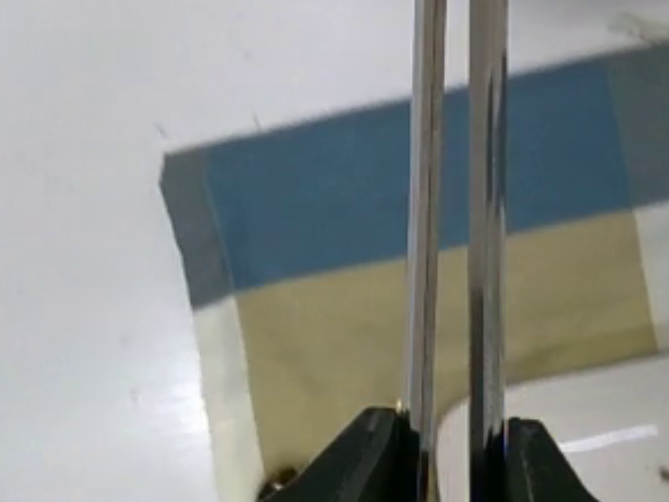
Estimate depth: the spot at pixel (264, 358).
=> around 399 millimeters
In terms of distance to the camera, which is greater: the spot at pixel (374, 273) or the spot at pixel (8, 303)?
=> the spot at pixel (8, 303)
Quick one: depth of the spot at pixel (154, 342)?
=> around 421 millimeters
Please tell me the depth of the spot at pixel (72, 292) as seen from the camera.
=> around 437 millimeters
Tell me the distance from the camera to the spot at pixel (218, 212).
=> around 405 millimeters
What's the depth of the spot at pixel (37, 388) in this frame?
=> around 436 millimeters
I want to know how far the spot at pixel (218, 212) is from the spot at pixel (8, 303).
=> around 116 millimeters
